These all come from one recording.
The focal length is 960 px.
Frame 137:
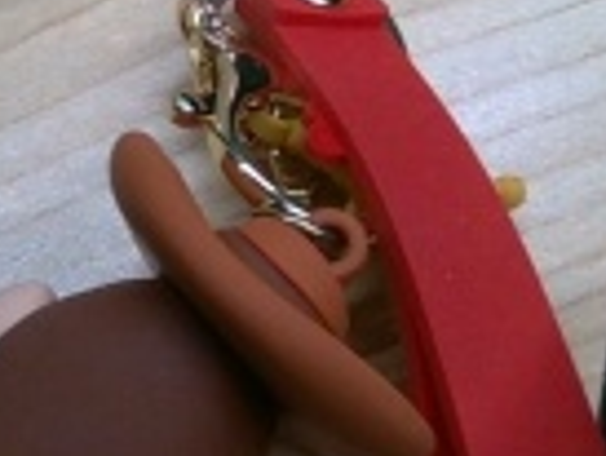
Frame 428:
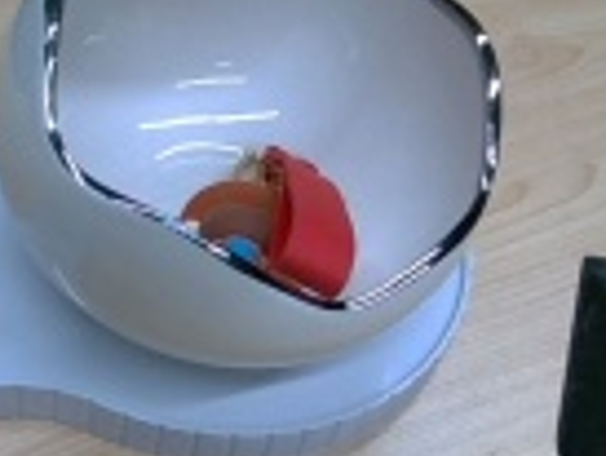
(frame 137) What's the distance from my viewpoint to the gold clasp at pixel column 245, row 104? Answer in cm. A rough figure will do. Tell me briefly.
12 cm from the camera.
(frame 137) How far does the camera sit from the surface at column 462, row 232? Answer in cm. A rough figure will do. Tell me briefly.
10 cm, roughly.
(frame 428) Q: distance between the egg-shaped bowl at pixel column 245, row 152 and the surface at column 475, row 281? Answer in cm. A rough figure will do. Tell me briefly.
9 cm or so.
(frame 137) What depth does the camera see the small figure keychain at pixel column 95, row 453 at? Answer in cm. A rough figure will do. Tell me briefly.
Its depth is about 8 cm.
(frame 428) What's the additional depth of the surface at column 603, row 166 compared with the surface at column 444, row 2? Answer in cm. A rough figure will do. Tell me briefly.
11 cm, approximately.
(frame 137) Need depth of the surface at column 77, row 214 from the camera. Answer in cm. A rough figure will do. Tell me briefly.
I'd estimate 12 cm.
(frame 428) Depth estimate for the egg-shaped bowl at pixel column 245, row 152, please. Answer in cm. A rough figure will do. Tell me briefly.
About 31 cm from the camera.
